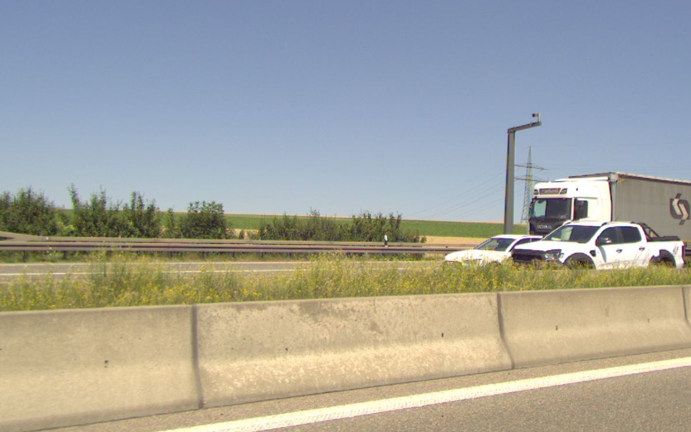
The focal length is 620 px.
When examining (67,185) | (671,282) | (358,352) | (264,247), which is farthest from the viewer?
(264,247)

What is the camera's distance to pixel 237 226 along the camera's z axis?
97.9 ft

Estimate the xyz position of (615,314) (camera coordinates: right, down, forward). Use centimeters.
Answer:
(353, 124, 797)

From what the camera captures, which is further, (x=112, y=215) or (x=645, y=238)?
(x=112, y=215)

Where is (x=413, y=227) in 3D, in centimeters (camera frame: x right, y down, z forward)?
(384, 65, 3493)

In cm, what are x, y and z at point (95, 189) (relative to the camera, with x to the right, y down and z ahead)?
(-1094, -113, 2711)

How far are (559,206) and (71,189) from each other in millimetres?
21583

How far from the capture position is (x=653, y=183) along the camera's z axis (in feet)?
91.2

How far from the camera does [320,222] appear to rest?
32.9 m

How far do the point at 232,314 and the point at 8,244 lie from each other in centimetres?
2030

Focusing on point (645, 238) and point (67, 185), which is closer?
point (645, 238)

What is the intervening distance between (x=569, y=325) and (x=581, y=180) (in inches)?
775

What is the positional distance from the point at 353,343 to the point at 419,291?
170 cm

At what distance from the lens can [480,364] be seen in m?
6.56

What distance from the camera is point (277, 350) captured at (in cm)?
557

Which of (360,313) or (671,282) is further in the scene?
(671,282)

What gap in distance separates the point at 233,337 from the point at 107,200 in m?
23.8

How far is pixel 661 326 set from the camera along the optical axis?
27.2 feet

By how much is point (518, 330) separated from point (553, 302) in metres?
0.68

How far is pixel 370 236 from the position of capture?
33.2 meters

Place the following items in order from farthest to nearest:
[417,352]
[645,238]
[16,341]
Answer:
[645,238]
[417,352]
[16,341]

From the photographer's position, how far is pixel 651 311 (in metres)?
8.31

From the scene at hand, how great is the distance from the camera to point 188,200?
2954cm
